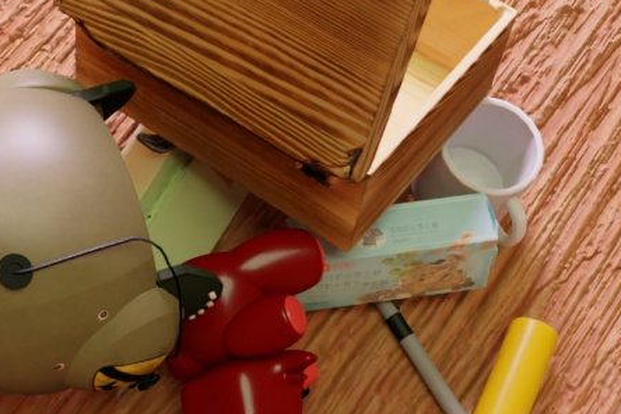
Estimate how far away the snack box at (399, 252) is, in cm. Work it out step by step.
Opposite edges: (299, 295), (492, 266)
Actual span ≈ 16.4 cm
Span in the image = sqrt((492 - 299)^2 + (295 - 266)^2) = 195 px
Focal length ≈ 1280 px
Depth = focal length * actual span / span in the image = 1280 * 16.4 / 195 = 107.7 cm
